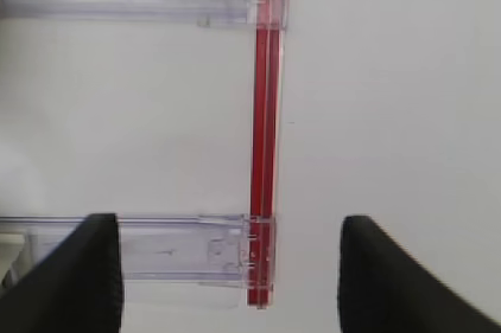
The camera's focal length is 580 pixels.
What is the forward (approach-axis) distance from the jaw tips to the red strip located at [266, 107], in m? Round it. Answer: For the fingertips to be even with the red strip located at [266, 107], the arm must advance 0.14 m.
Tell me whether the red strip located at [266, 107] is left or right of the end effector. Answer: To bring the tool in line with the red strip located at [266, 107], nudge it right.
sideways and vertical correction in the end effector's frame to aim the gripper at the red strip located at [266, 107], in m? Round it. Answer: To center the red strip located at [266, 107] on the tool axis, the gripper moves 0.02 m right and 0.02 m down.
